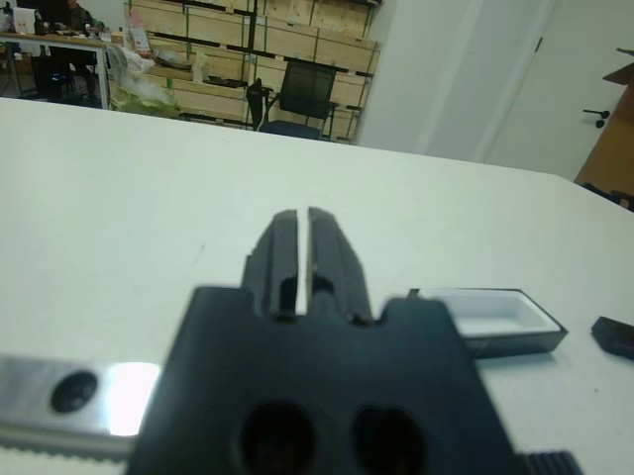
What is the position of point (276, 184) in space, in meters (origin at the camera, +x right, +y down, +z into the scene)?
(-0.033, -0.079, 0.424)

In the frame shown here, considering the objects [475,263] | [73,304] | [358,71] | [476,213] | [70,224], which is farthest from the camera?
[358,71]

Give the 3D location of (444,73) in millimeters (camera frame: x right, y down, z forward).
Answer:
(1188, -1362, 2397)

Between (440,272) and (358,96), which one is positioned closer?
(440,272)

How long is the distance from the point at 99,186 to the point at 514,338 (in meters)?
0.41

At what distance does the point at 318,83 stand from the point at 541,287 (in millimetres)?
2385

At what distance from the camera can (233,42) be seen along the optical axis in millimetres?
2600

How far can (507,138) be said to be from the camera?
94.59 inches

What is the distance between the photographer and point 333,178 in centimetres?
49.9

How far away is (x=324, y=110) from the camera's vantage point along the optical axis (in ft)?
7.85

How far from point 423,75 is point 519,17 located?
2.454ft

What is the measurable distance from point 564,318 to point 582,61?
2540 mm

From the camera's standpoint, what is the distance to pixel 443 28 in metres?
2.31

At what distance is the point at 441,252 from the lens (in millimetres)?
322

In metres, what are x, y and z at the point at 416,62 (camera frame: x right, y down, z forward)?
(1.003, -1.516, 2.505)

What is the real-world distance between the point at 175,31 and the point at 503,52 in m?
2.70

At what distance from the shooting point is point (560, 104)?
1961 millimetres

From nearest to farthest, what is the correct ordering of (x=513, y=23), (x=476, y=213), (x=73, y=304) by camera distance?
(x=73, y=304) < (x=476, y=213) < (x=513, y=23)

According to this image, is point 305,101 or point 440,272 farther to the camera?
point 305,101

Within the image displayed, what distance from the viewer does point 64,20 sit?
7.214 feet

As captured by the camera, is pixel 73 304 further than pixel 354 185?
No

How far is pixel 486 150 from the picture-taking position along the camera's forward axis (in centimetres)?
260.4

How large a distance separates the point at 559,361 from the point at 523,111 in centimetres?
281.0
